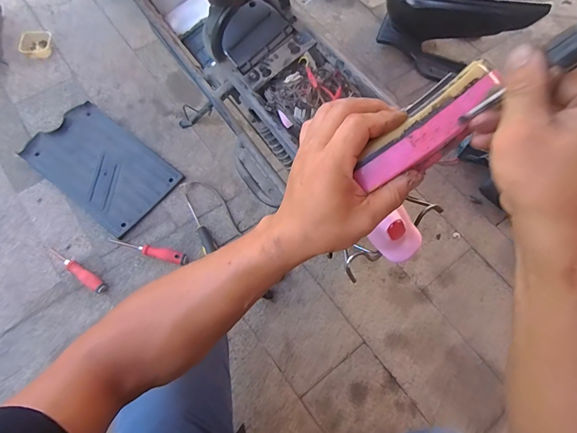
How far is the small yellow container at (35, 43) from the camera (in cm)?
119.9
